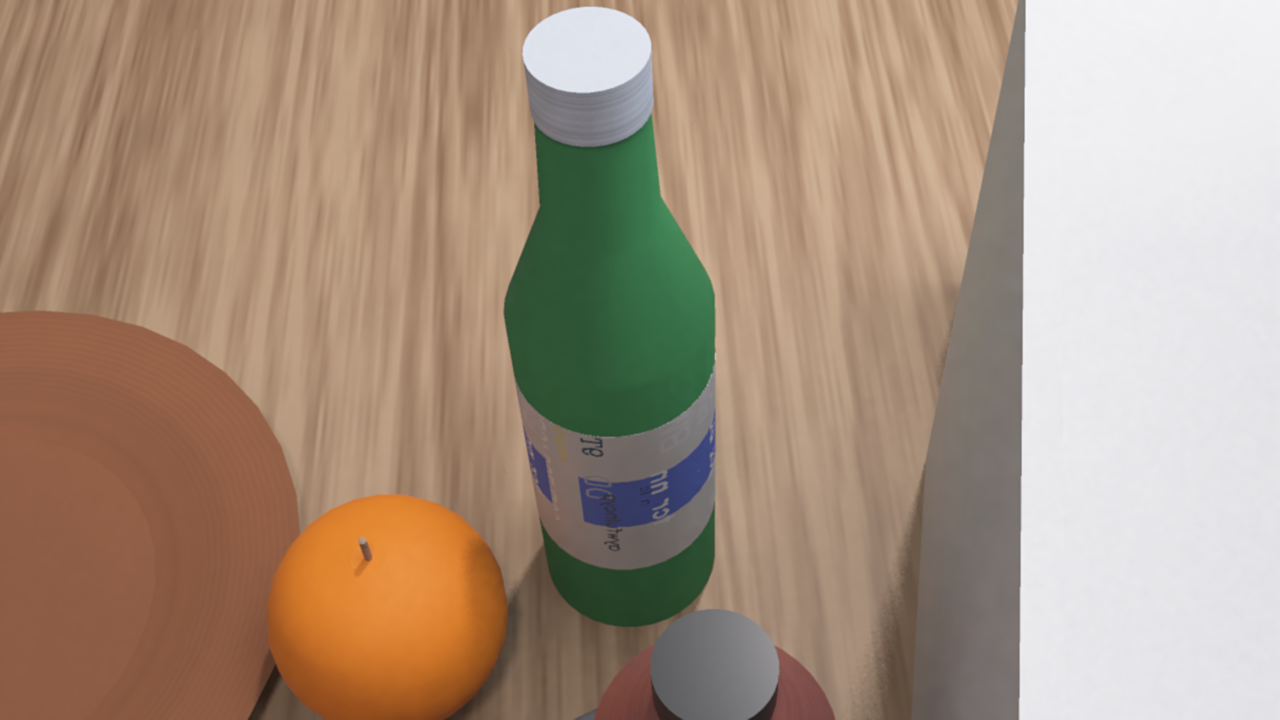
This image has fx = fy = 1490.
Quick one: depth of the surface at x=600, y=291?
Answer: Measured from the camera, the surface at x=600, y=291 is 0.385 m away.
Can you measure the bottle at pixel x=611, y=335 to the surface at x=1258, y=699?
Answer: The segment joining the bottle at pixel x=611, y=335 and the surface at x=1258, y=699 has a length of 0.192 m.
How far from the camera would you say the surface at x=244, y=435 is?
Answer: Relative to the camera, the surface at x=244, y=435 sits at a depth of 0.550 m.
What's the range from the camera to the bottle at pixel x=611, y=335?
Answer: The depth of the bottle at pixel x=611, y=335 is 0.393 m.
How far is the surface at x=244, y=435 to the surface at x=164, y=647?
Answer: The segment joining the surface at x=244, y=435 and the surface at x=164, y=647 has a length of 0.084 m.
What's the distance to the surface at x=377, y=684 from the camera position?
Answer: The surface at x=377, y=684 sits 0.444 m from the camera.
